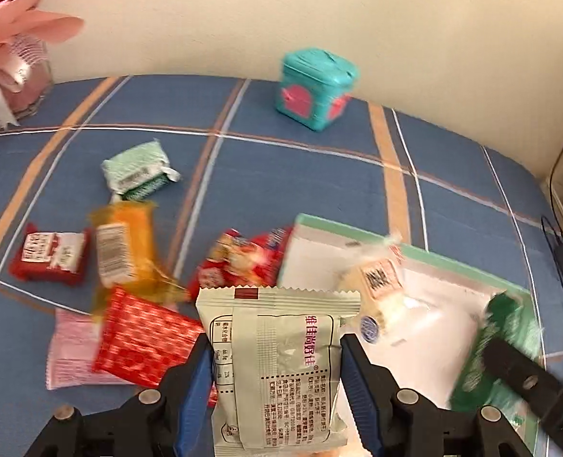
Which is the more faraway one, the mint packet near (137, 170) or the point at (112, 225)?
The mint packet near (137, 170).

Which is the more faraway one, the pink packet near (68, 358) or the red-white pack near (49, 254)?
The red-white pack.

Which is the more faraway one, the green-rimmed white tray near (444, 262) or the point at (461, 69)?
The point at (461, 69).

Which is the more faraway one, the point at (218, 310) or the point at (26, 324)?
The point at (26, 324).

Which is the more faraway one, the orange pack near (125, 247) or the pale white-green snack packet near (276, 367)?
The orange pack.

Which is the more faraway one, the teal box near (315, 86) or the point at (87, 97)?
The point at (87, 97).

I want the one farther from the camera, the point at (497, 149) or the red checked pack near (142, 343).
The point at (497, 149).

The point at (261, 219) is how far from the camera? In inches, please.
10.7 in.

